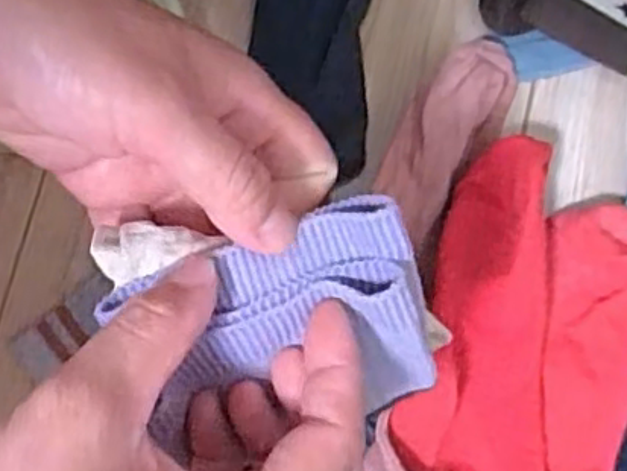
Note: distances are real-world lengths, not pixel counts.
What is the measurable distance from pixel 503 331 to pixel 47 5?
268 millimetres

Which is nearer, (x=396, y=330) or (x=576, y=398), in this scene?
(x=396, y=330)

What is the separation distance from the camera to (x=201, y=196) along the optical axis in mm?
252

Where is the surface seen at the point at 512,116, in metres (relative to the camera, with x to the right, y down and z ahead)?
(0.107, -0.064, 0.459)

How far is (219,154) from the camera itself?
247 millimetres

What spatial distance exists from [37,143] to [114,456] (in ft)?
0.35

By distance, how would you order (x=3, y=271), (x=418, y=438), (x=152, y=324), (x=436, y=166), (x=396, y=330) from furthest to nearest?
1. (x=3, y=271)
2. (x=436, y=166)
3. (x=418, y=438)
4. (x=396, y=330)
5. (x=152, y=324)

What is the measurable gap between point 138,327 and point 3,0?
3.70 inches

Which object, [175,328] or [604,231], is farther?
[604,231]

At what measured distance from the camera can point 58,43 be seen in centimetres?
23.1

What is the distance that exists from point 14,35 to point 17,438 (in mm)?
103

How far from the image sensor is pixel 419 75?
454 mm

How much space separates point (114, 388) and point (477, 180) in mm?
240

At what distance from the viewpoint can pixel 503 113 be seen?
0.45 m

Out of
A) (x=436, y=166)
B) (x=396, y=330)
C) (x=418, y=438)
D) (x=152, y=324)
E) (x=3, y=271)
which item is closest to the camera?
(x=152, y=324)

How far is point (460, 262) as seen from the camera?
16.57 inches

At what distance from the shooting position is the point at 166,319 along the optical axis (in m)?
0.24

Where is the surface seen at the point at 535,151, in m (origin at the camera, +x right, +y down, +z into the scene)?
(0.107, -0.041, 0.413)

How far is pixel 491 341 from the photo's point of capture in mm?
415

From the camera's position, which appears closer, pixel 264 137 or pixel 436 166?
pixel 264 137

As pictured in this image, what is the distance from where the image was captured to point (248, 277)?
0.888 ft

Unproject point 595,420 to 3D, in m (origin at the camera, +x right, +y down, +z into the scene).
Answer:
(0.137, 0.089, 0.420)
